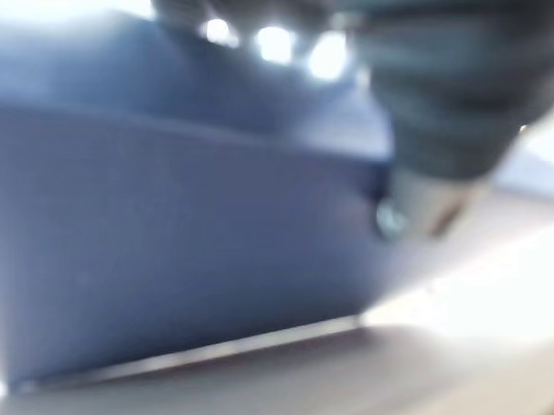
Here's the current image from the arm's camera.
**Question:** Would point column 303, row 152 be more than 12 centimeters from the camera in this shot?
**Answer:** No.

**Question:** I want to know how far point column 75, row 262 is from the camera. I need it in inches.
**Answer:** Approximately 2.7 inches.

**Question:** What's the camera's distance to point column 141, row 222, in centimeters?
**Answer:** Approximately 6.7 centimeters.

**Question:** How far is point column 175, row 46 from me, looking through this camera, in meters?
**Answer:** Approximately 0.081 meters.

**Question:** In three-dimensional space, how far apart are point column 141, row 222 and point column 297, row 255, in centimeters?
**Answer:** Approximately 5.3 centimeters.

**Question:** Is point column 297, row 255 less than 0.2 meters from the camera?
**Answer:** Yes.

